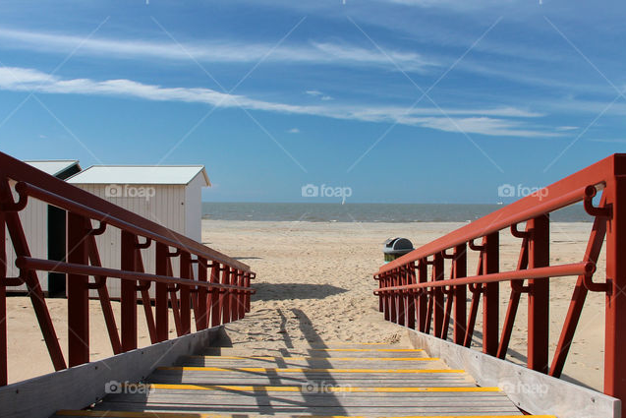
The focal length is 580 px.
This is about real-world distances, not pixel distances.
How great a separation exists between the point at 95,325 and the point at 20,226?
6.94 m

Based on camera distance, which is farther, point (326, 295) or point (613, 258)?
point (326, 295)

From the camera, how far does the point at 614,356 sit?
2.29 meters

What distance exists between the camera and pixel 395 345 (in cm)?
734

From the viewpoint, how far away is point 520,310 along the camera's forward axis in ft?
33.0

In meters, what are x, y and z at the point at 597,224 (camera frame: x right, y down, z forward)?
(1.19, 0.07, 2.46)

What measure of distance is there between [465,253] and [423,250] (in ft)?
2.78

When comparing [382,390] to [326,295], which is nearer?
[382,390]

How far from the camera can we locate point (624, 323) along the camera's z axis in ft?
7.57

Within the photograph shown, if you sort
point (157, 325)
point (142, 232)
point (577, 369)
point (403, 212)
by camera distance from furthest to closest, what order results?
1. point (403, 212)
2. point (577, 369)
3. point (157, 325)
4. point (142, 232)

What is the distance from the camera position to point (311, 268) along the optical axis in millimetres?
16490

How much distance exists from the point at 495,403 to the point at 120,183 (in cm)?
890

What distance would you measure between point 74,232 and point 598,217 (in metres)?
2.57

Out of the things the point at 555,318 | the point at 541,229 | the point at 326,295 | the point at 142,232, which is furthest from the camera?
the point at 326,295

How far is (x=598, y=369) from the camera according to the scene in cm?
640

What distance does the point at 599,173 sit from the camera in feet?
7.93

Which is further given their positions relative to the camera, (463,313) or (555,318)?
(555,318)

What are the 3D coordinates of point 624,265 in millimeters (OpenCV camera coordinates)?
(1224, 221, 2305)

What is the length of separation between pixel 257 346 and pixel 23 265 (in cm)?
569

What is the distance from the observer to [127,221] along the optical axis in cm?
360

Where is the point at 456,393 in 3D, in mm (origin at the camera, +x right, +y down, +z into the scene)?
(799, 1031, 3257)

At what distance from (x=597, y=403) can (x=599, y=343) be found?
578 cm

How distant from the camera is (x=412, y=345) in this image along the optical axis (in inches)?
259
